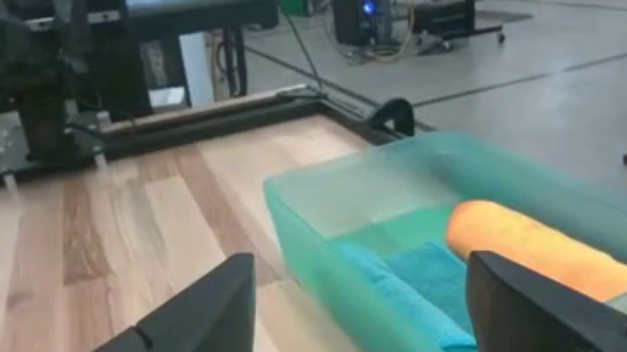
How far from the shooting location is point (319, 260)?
15.46 inches

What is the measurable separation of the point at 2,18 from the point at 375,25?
386.9cm

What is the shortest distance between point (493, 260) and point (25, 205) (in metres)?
0.65

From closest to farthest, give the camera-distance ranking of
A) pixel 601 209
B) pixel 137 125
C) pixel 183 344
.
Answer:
pixel 183 344 < pixel 601 209 < pixel 137 125

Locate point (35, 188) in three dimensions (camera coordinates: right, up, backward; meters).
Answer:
(-0.341, -0.015, -0.692)

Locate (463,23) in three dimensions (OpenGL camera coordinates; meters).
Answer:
(1.115, 1.138, -4.248)

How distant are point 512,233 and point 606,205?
0.06 m

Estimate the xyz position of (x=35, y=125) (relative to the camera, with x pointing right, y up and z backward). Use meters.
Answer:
(-0.318, 0.058, -0.644)

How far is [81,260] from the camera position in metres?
0.51

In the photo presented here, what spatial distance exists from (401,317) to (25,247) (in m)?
0.40

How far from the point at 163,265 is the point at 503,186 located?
29.0cm

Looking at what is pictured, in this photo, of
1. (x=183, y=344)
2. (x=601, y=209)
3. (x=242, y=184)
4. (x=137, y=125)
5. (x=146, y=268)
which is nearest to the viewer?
(x=183, y=344)

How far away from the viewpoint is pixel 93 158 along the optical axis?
2.316 feet

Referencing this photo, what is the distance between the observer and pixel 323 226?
1.607 ft

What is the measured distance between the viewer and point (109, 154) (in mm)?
725

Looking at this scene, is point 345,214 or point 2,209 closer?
point 345,214

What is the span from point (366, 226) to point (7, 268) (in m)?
0.33

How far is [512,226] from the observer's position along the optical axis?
1.313ft

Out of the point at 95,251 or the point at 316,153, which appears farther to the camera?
the point at 316,153

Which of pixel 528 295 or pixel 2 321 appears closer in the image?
pixel 528 295

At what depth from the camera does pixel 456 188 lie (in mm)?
518

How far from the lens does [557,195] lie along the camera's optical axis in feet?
1.37

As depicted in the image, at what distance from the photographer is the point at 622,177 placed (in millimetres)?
2228
